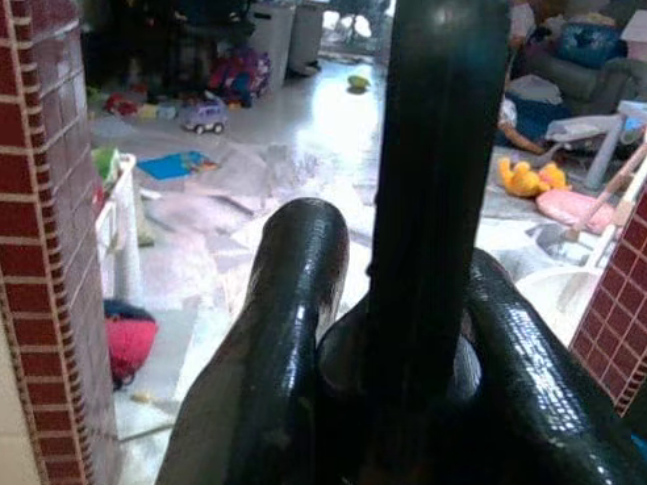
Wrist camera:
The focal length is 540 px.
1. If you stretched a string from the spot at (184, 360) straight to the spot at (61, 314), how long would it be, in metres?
About 0.649 metres
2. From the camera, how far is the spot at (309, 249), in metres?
About 0.083 metres
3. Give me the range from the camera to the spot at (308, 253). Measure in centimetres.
About 8.3 centimetres
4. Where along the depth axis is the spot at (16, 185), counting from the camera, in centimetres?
About 53.7 centimetres
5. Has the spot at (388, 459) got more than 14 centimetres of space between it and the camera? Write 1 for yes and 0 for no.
0
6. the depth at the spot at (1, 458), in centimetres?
About 73.5 centimetres
